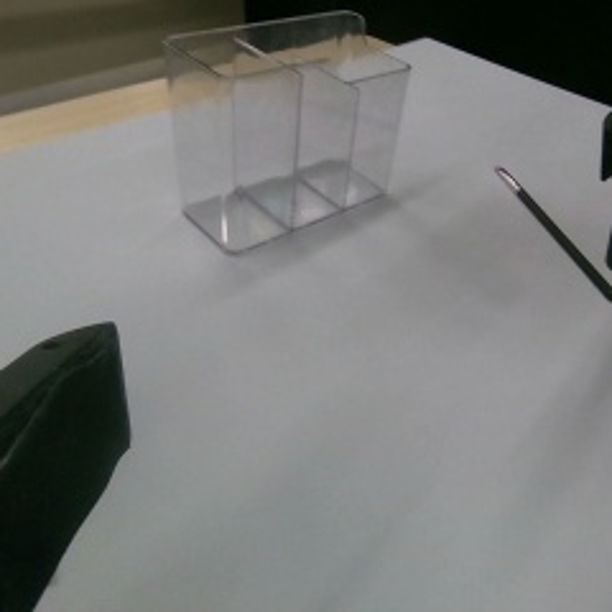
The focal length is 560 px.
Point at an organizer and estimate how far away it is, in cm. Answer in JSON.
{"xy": [286, 131], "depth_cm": 28.2}
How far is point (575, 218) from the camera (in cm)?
37.6
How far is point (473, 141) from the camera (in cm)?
44.6
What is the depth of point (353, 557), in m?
0.194
